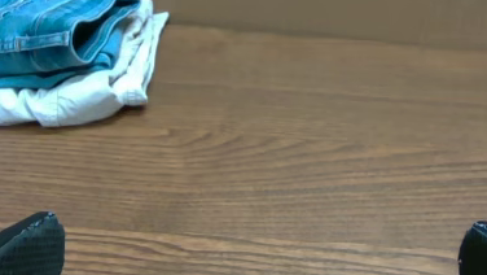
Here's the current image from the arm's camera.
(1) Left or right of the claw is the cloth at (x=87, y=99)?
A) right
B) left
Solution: B) left
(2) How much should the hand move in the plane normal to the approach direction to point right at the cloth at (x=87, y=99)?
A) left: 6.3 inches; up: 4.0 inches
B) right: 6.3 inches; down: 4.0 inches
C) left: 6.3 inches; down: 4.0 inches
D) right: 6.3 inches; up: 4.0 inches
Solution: C) left: 6.3 inches; down: 4.0 inches
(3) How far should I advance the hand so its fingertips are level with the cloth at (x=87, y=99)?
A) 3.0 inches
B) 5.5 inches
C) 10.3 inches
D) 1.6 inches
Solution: C) 10.3 inches
